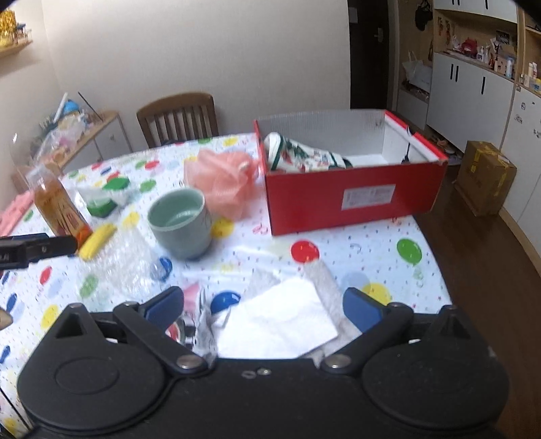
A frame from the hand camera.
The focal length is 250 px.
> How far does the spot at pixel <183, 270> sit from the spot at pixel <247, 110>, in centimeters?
Roughly 113.5 centimeters
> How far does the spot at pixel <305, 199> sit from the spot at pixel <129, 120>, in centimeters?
Roughly 132.8 centimeters
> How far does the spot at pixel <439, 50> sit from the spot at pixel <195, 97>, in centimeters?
Roughly 225.4 centimeters
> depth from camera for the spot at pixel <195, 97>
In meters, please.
Roughly 1.083 meters
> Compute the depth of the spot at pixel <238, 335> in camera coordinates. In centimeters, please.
Roughly 25.8 centimeters
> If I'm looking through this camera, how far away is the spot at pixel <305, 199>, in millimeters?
Roughly 323 millimeters
